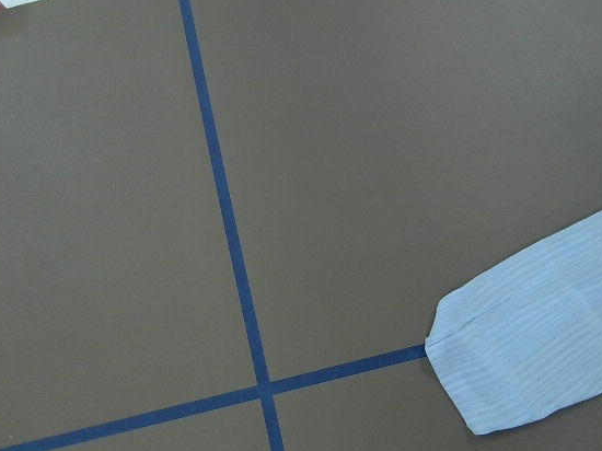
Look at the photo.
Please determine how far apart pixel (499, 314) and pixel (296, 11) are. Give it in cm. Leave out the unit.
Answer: 32
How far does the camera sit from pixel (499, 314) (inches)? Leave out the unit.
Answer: 16
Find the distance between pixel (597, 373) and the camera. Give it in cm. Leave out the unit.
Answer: 38
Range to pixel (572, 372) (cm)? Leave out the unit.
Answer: 38
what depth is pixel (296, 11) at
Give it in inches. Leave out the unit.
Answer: 19
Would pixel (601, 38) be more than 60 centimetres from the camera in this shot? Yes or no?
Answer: no
